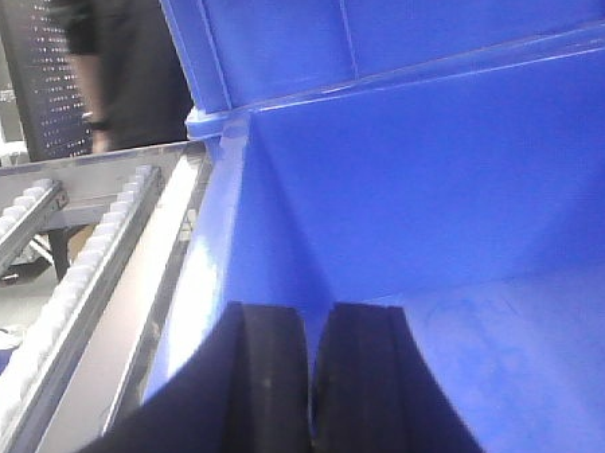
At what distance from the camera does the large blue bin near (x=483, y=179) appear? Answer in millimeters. Approximately 480 millimeters
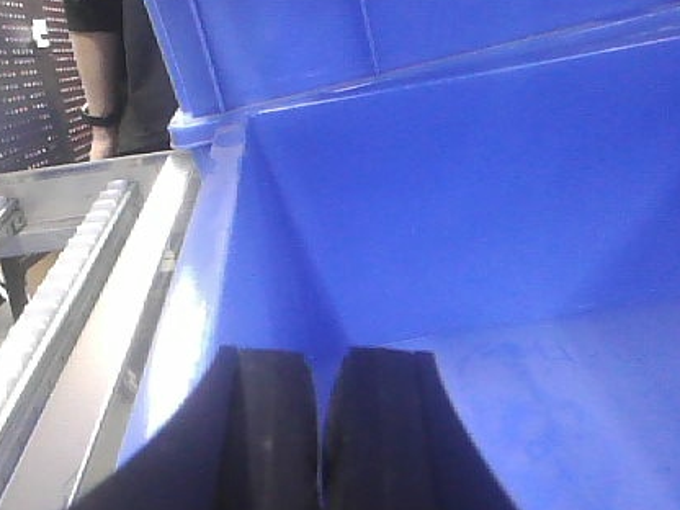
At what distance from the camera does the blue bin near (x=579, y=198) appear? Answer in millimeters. Approximately 475 millimeters
